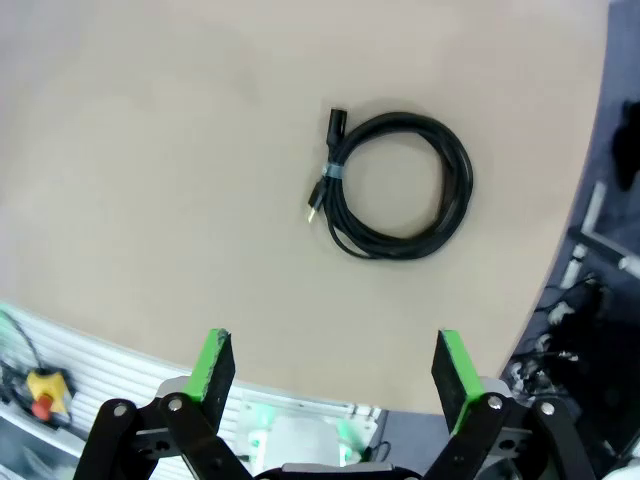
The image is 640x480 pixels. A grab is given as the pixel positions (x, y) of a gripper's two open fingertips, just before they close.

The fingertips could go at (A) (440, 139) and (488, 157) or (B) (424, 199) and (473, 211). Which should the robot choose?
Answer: B

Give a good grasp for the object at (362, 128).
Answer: [[341, 258], [373, 214]]

